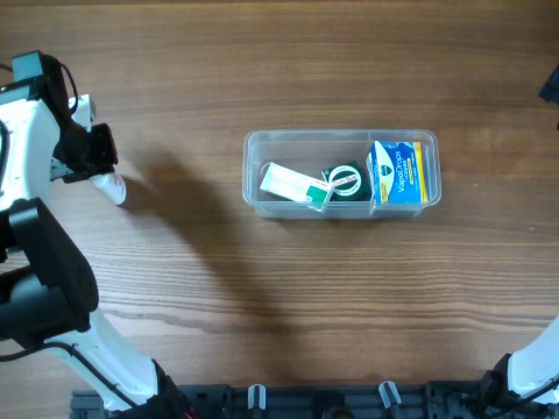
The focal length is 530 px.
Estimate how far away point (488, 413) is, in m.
0.739
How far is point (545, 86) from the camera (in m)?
0.813
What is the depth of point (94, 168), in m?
0.779
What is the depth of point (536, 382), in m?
0.642
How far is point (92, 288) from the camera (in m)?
0.528
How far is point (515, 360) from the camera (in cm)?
68.4
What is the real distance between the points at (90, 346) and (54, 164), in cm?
34.2
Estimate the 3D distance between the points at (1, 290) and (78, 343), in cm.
9.7
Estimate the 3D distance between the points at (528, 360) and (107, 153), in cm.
64.1
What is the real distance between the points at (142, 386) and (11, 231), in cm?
26.4
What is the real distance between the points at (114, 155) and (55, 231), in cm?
32.4
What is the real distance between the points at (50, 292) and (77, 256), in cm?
4.5
